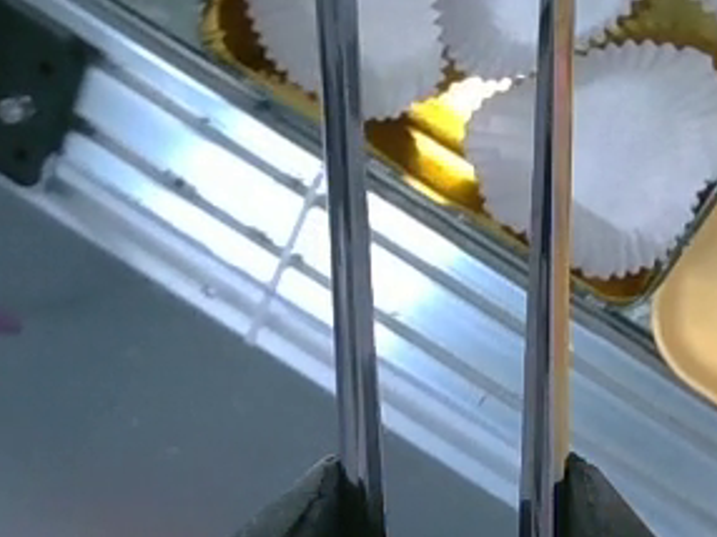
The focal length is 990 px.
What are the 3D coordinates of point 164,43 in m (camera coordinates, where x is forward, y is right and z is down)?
(0.400, -0.073, -0.085)

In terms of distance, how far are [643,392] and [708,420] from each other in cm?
2.7

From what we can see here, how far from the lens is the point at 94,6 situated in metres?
0.407

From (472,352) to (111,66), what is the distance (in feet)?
0.596

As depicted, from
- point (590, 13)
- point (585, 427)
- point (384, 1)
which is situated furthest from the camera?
point (585, 427)

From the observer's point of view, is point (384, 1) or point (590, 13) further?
point (384, 1)

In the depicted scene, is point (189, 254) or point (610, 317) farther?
point (189, 254)

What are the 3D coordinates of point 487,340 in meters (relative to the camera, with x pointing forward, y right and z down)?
(0.387, 0.051, 0.028)

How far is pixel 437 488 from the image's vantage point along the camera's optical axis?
0.416m

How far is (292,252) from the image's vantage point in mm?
407

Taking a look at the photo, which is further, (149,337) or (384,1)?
(149,337)

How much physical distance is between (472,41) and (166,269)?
7.00 inches

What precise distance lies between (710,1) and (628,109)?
0.046 m

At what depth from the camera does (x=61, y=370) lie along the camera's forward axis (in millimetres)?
472

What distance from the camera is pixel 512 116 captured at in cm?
33.1

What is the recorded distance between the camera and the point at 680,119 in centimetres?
31.1

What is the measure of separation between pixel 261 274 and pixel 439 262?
7.8cm

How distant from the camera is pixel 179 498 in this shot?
18.53 inches

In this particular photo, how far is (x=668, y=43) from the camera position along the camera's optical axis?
298 millimetres

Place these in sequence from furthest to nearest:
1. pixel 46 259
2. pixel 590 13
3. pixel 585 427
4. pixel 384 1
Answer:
pixel 46 259 → pixel 585 427 → pixel 384 1 → pixel 590 13

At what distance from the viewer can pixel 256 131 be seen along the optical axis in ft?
1.300

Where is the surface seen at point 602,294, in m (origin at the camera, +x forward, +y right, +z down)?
(0.312, 0.079, 0.008)

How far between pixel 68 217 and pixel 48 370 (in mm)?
78
